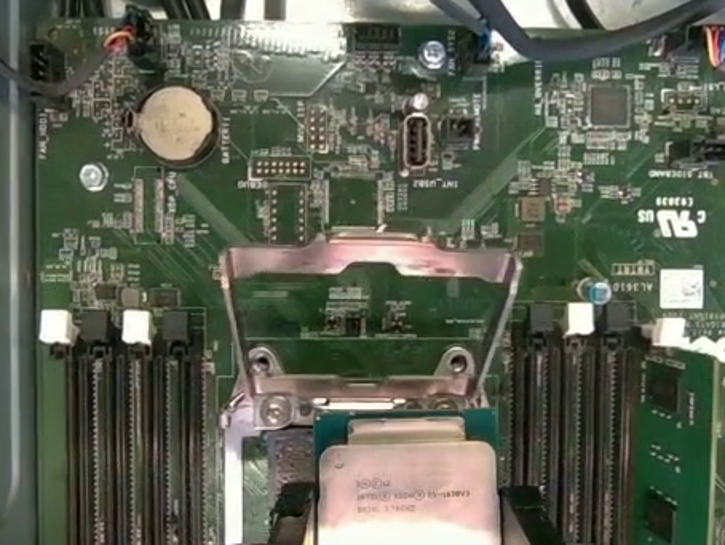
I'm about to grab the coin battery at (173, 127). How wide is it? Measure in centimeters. 2.1 centimeters
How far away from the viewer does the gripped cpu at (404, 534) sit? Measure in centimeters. 14.7 centimeters
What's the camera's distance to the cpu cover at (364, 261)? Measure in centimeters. 18.0 centimeters
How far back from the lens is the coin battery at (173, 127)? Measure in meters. 0.171 meters
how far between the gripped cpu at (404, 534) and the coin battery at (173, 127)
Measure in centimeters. 12.0 centimeters
